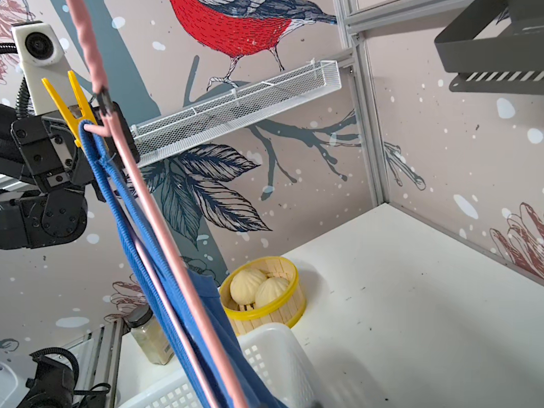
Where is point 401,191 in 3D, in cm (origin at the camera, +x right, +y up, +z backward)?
(33.5, 2.8, -87.6)

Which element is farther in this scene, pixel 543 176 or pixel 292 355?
pixel 543 176

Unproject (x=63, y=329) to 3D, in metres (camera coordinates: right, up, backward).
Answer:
(-0.486, -0.275, -0.810)

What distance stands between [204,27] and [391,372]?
68.7cm

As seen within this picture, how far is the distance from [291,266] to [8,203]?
45.1cm

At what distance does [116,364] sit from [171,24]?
25.47 inches

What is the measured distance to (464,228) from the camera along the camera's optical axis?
705 millimetres

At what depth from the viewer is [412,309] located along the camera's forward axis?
0.565m

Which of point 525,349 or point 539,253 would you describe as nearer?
point 525,349

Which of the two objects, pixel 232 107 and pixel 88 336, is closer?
pixel 232 107

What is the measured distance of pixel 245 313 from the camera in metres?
0.600

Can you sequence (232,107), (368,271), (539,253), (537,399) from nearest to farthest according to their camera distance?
(537,399) < (539,253) < (368,271) < (232,107)

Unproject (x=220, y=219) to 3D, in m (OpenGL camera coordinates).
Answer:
(-0.124, -0.037, -0.850)

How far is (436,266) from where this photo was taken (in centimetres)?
63.3

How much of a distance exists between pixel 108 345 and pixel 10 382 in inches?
12.39

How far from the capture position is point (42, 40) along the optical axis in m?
0.333

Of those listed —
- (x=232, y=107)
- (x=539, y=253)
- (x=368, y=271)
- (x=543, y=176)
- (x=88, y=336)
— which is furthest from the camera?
(x=88, y=336)

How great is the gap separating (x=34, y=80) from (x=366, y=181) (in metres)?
0.775

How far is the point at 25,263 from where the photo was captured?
2.454 ft

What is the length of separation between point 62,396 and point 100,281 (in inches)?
13.20

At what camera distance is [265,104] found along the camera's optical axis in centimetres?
74.1

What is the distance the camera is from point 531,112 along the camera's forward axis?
0.509 meters

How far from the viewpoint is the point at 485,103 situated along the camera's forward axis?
1.893 ft
